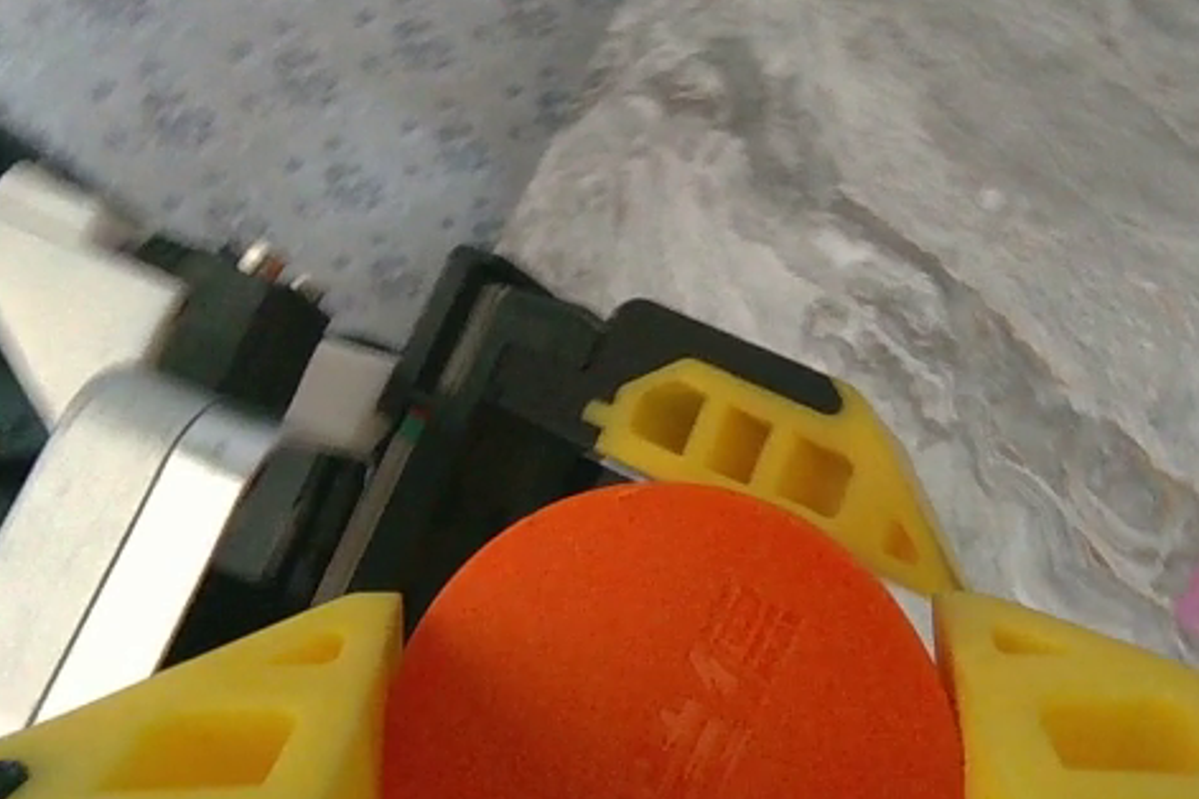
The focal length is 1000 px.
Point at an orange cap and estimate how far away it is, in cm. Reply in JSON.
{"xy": [663, 685], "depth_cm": 8.0}
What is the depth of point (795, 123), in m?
0.553
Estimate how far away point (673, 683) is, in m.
0.080
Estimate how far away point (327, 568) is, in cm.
16.5
